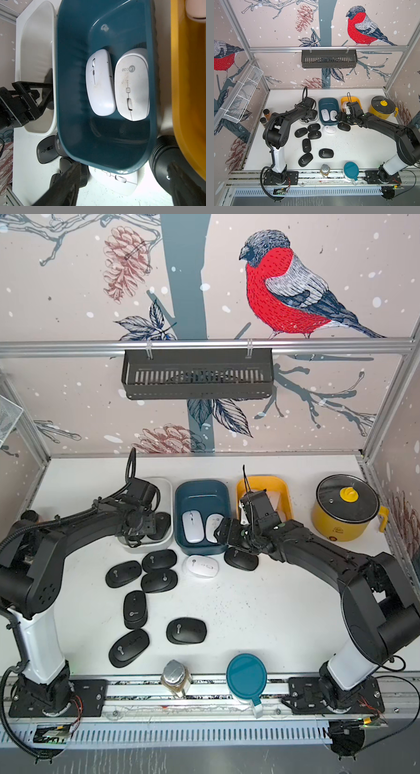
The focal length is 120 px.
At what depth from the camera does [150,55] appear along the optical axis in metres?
0.098

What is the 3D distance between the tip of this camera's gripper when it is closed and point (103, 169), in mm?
51

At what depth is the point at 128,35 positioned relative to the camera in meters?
0.186

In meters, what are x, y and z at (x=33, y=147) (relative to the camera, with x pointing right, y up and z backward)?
(-0.230, -0.141, -0.447)

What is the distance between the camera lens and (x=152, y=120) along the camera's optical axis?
97mm

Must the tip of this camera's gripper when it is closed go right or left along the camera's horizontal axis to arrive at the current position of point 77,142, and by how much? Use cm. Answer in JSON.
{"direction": "left", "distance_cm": 5.9}

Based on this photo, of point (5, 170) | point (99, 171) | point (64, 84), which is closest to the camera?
point (99, 171)

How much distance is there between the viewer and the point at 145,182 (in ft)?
0.552

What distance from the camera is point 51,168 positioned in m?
0.365

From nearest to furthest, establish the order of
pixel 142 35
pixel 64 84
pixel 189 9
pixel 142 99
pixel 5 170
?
pixel 189 9
pixel 142 99
pixel 142 35
pixel 64 84
pixel 5 170

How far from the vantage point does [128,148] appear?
0.165m

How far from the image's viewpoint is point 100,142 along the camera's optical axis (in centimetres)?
20.9

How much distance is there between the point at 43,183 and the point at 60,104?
0.313 meters

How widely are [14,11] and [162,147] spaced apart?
0.796 metres

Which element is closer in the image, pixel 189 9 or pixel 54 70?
pixel 189 9

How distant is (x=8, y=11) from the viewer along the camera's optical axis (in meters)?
0.597

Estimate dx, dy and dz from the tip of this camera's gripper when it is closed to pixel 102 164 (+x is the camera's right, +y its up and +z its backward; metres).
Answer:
(-0.019, -0.018, -0.045)

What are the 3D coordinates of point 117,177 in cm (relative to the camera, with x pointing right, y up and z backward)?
(2.4, -10.5, -17.4)

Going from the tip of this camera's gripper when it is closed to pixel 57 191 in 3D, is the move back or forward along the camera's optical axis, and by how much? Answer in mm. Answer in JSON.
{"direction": "back", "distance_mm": 22}

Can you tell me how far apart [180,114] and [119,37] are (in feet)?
0.547

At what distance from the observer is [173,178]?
78 millimetres

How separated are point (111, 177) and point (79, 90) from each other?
15.0cm

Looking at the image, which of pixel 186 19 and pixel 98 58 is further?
pixel 98 58

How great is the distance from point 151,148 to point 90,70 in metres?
0.159

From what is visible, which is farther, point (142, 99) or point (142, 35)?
point (142, 35)

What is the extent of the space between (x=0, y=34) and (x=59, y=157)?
0.601 meters

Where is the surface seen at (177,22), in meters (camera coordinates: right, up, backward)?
(0.060, 0.061, -0.083)
